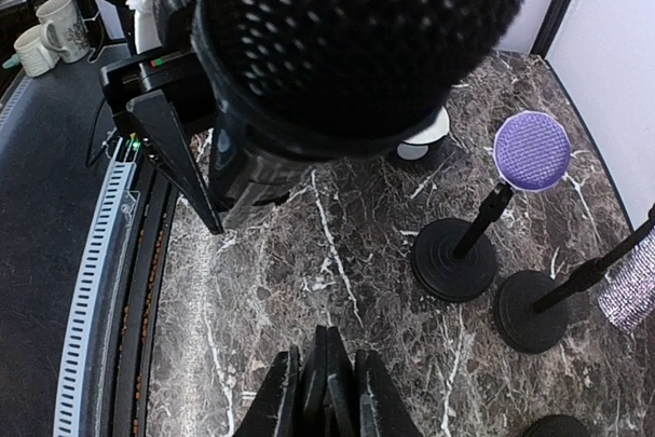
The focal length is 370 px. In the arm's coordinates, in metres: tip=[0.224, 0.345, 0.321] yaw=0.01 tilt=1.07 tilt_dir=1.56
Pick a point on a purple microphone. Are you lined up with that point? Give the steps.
Purple microphone: pixel (454, 256)
Spot straight below the gripper: (313, 398)
Offset right in the picture ~ 0.168 m
Offset up in the picture ~ 0.158 m
Picture right, in the arm's axes = (cos(yaw), sin(yaw)) = (cos(0.01), sin(0.01)) = (1.000, 0.010)
Picture up, in the arm's axes = (-sin(yaw), cos(yaw)) = (-0.010, 1.000)
Move = offset right * picture right + offset up * picture up = 0.168 * (1.000, 0.010) + 0.158 * (-0.010, 1.000) = (0.166, 0.160) m
Target = tip + move = (0.224, 0.345) + (0.166, 0.160) = (0.390, 0.505) m
Length of the move = sqrt(0.166**2 + 0.160**2) = 0.231 m
Lined up (within 0.02 m)? 0.231 >= 0.02, so no
